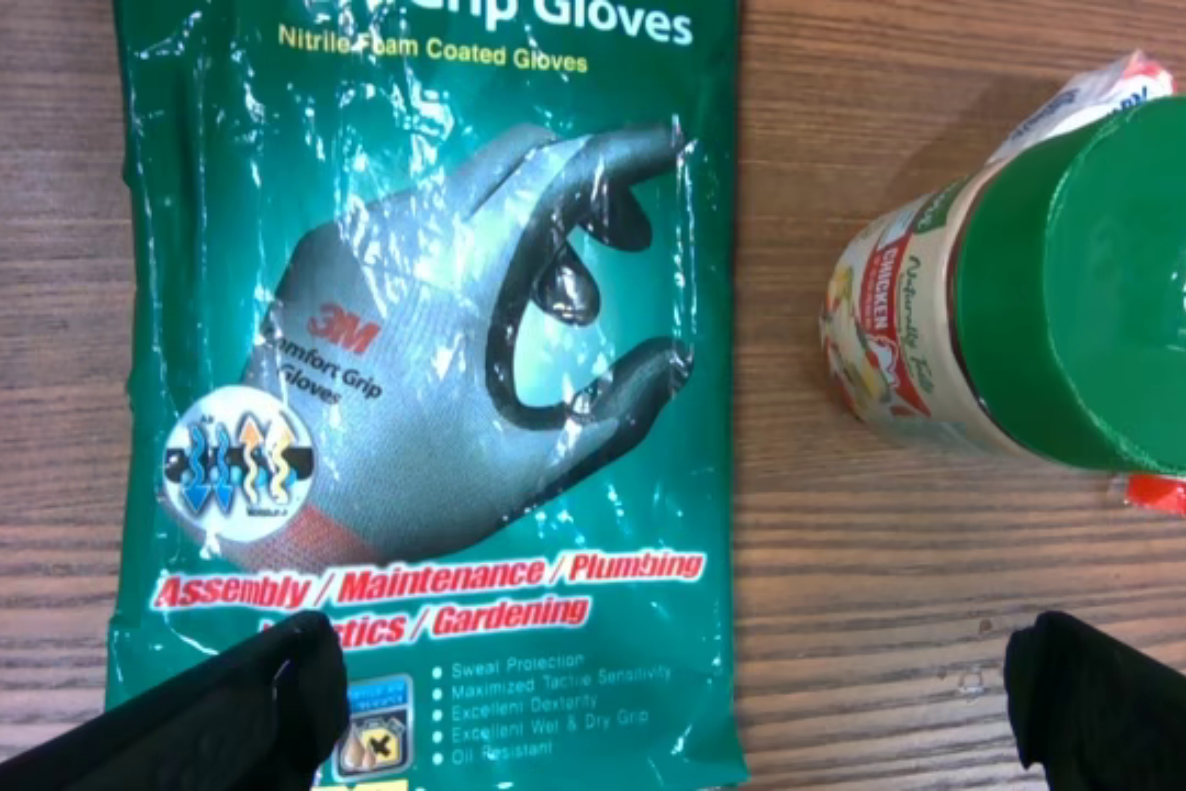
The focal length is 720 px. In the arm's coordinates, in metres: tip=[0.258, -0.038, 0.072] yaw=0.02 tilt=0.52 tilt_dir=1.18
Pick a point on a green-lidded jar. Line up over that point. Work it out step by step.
Green-lidded jar: pixel (1097, 295)
Where the gripper would land: (610, 547)
Offset right in the image ≈ 0.071 m
Offset up in the image ≈ 0.052 m
Image right, in the arm's axes = (cos(yaw), sin(yaw)) = (cos(0.02), sin(0.02)) = (1.000, 0.020)
Image up, in the arm's axes = (-sin(yaw), cos(yaw)) = (-0.020, 1.000)
Move = offset right × image right + offset up × image up = 0.071 × (1.000, 0.020) + 0.052 × (-0.020, 1.000) = (0.070, 0.053) m
Goal = tip + move = (0.258, -0.038) + (0.070, 0.053) = (0.328, 0.015) m
Length of the move = √(0.070² + 0.053²) = 0.088 m
Already lined up (within 0.02 m)? 0.088 ≥ 0.02, so no
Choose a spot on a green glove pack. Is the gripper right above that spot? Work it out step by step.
Green glove pack: pixel (429, 172)
Where the gripper would land: (610, 547)
Offset right in the image ≈ -0.041 m
Offset up in the image ≈ 0.083 m
Image right, in the arm's axes = (cos(yaw), sin(yaw)) = (cos(0.02), sin(0.02)) = (1.000, 0.020)
Image up, in the arm's axes = (-sin(yaw), cos(yaw)) = (-0.020, 1.000)
Move = offset right × image right + offset up × image up = -0.041 × (1.000, 0.020) + 0.083 × (-0.020, 1.000) = (-0.043, 0.082) m
Goal = tip + move = (0.258, -0.038) + (-0.043, 0.082) = (0.215, 0.044) m
Length of the move = √((-0.043)² + 0.082²) = 0.093 m
Lined up (within 0.02 m)? 0.093 ≥ 0.02, so no
